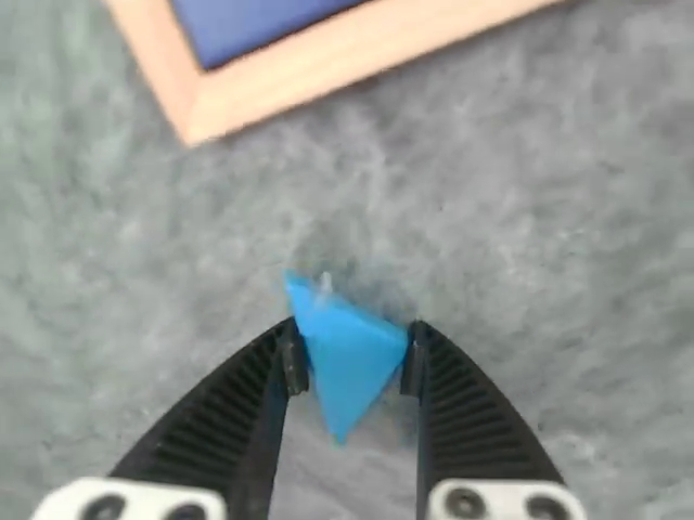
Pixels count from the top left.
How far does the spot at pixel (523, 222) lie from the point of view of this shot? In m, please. About 0.105 m
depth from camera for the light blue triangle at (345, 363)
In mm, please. About 113 mm
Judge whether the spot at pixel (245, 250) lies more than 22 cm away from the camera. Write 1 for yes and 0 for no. 0
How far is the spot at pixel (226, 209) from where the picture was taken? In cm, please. About 10.6 cm
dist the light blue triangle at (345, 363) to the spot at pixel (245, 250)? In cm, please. About 3.4 cm
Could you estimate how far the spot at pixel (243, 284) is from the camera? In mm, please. About 115 mm
